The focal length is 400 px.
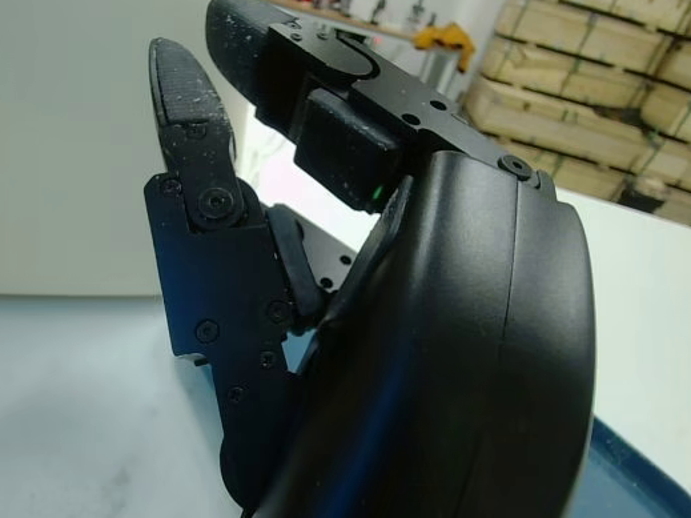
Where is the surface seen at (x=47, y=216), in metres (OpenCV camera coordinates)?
(-0.146, -0.021, 0.183)

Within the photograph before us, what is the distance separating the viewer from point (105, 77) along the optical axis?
156 mm

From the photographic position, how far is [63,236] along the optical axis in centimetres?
19.1

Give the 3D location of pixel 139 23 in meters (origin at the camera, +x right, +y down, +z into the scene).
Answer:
(-0.081, -0.093, 0.147)

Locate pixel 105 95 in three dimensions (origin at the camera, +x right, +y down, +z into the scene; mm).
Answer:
(-102, -70, 159)

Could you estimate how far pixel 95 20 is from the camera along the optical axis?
5.64 inches

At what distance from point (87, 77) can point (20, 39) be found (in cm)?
2.6

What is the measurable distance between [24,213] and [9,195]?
0.035 ft

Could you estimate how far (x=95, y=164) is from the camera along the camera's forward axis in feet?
0.574

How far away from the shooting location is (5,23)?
13.7 cm

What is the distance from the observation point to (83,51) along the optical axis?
0.148 metres

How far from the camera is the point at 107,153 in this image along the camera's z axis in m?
0.173

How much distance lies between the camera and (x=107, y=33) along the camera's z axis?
0.481 feet

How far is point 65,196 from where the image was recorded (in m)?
0.180
